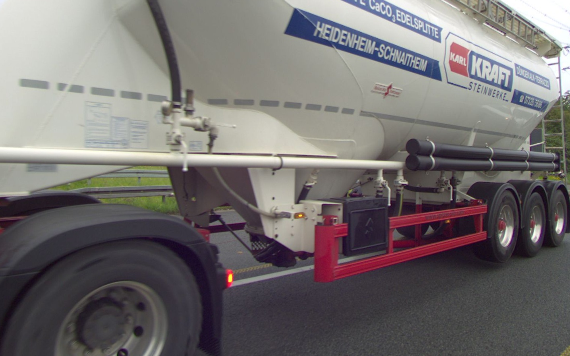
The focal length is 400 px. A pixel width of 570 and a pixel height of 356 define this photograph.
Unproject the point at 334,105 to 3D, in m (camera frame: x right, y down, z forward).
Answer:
(0.43, -0.61, 3.47)

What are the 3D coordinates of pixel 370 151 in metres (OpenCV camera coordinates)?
(0.91, -0.27, 4.23)

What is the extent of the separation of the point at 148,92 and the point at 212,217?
89.3 inches

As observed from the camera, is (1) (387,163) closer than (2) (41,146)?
No

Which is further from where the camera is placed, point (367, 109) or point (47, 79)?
point (367, 109)

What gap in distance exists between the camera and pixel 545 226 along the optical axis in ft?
22.7

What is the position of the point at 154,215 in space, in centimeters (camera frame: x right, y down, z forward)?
(-130, 36, 399)

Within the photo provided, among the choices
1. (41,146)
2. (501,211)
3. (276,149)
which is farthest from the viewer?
(501,211)

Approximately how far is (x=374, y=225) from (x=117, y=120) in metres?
5.34

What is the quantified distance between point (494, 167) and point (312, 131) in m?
3.18

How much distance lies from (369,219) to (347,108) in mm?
4010

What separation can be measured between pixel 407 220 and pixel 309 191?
183 inches

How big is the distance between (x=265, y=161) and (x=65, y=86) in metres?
1.51

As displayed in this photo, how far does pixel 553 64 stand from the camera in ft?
24.7

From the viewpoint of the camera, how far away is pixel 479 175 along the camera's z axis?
6.45m

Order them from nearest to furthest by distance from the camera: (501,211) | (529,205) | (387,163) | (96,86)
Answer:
(96,86) < (387,163) < (501,211) < (529,205)

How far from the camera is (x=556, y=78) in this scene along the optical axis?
279 inches

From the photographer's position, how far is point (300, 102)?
3.32m

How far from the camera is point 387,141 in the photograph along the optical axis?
173 inches

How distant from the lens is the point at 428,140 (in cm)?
457

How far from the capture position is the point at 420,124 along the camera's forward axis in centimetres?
457

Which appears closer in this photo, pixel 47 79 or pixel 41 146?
pixel 41 146

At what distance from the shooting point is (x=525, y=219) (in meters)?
6.29
